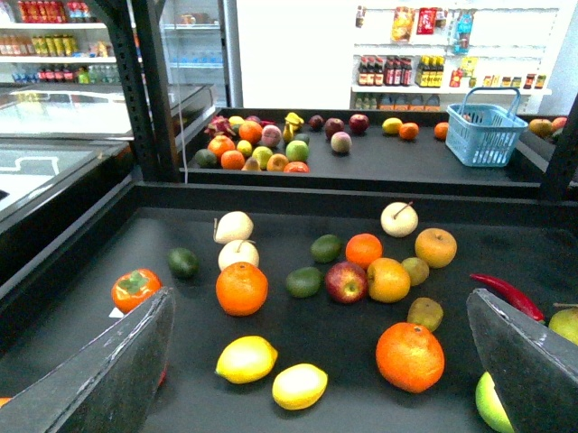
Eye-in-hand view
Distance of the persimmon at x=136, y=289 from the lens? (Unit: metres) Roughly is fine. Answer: I'd say 0.65 metres.
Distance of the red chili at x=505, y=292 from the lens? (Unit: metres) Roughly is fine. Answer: I'd say 0.71 metres.
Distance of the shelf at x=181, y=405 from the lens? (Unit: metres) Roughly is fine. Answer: I'd say 0.53 metres.
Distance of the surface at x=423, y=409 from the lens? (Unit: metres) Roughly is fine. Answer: I'd say 0.51 metres.
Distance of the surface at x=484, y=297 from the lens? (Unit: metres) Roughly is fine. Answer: I'd say 0.09 metres.
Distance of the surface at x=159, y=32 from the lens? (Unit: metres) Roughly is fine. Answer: I'd say 0.87 metres.
